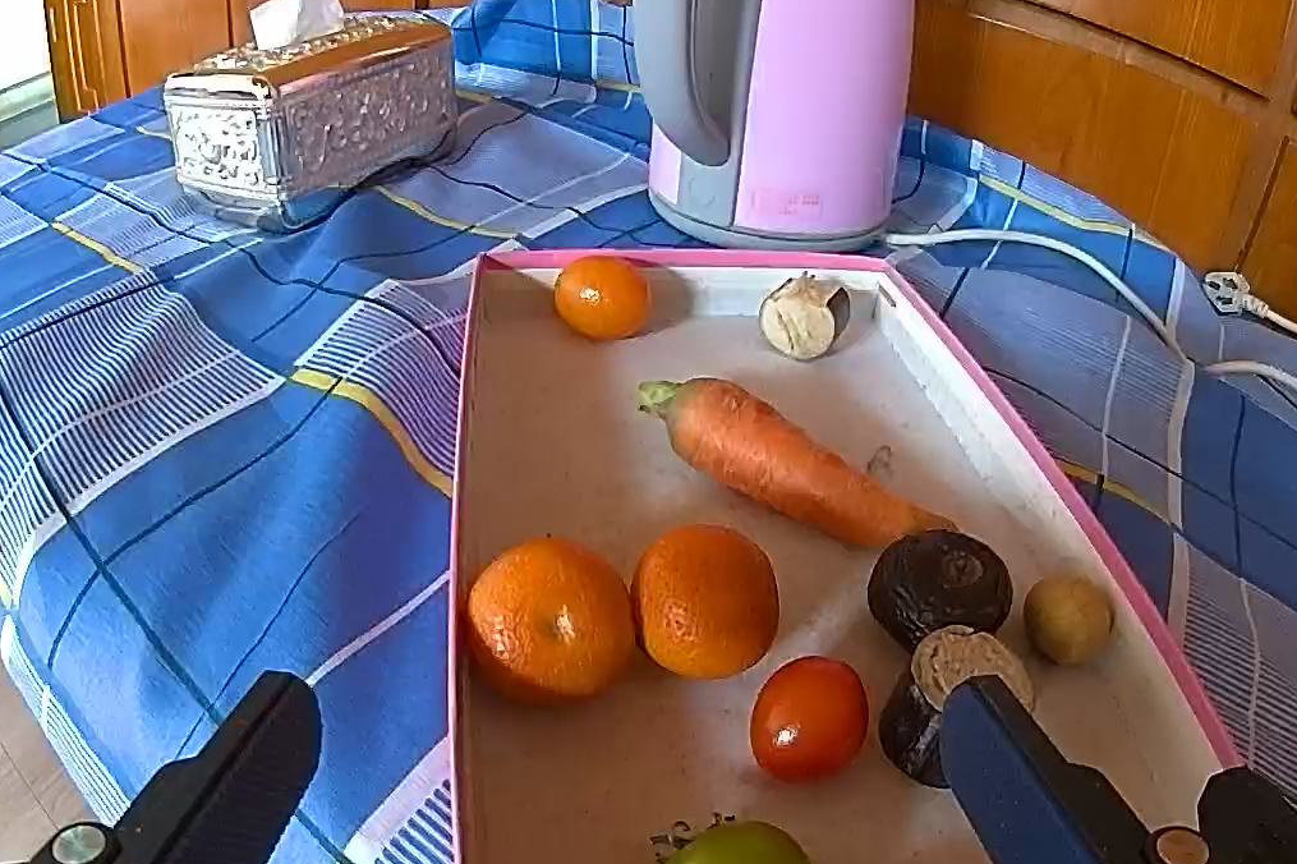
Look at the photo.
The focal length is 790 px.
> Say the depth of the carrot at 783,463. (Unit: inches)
approx. 9 inches
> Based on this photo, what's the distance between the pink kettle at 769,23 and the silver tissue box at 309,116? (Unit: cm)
approx. 25 centimeters
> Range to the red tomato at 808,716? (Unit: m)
approx. 0.17 meters
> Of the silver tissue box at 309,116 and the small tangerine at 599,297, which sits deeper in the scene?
the silver tissue box
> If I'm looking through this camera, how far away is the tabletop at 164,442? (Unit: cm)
approx. 26 centimeters
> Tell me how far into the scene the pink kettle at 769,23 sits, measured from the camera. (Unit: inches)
approx. 13 inches
